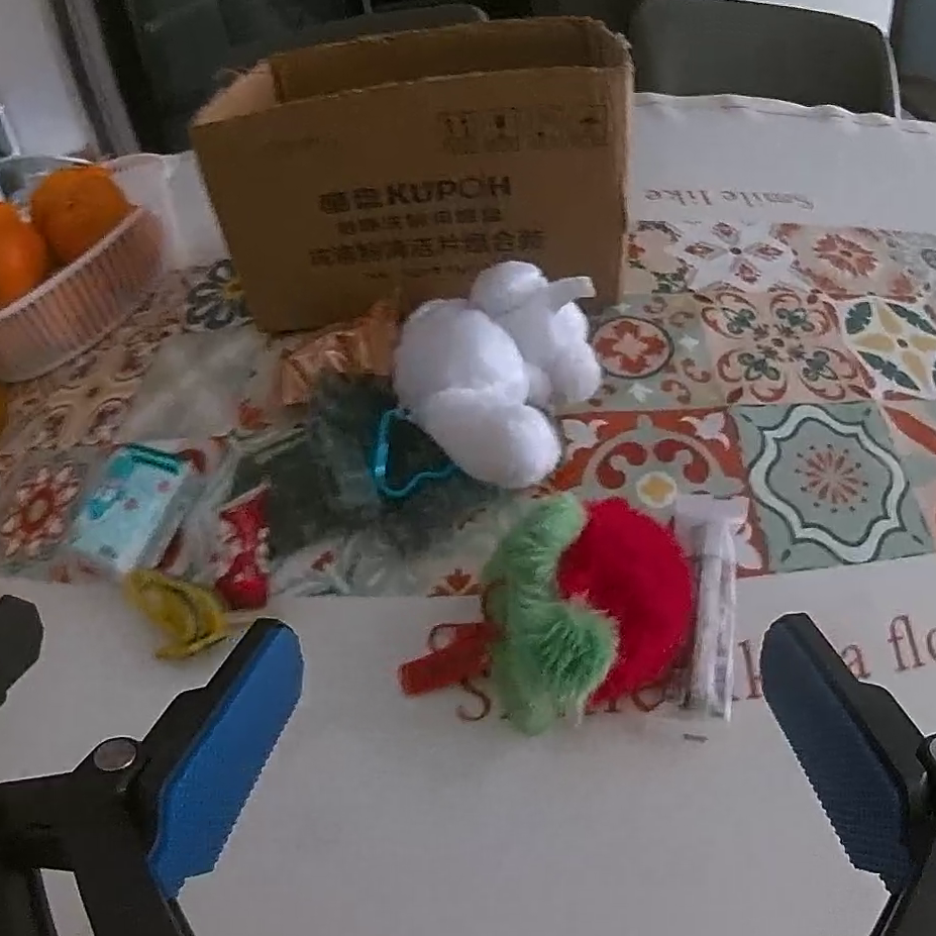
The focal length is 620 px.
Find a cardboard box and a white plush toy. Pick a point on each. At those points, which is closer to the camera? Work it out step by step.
Cardboard box: pixel (366, 172), depth ≈ 29.0 cm
White plush toy: pixel (478, 368), depth ≈ 25.1 cm
Compare the depths: 25.1 < 29.0
Closer: white plush toy
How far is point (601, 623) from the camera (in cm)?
18.7
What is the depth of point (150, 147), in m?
1.44
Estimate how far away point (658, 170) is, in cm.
49.5
